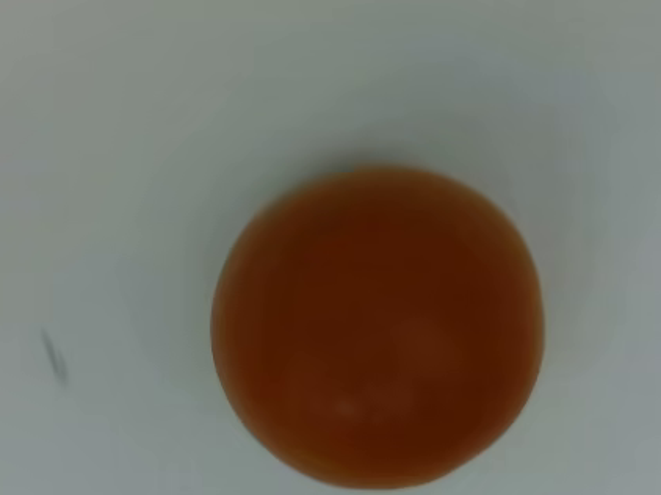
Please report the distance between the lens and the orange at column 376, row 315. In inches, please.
6.9 in.
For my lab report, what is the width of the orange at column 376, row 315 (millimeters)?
68 mm.
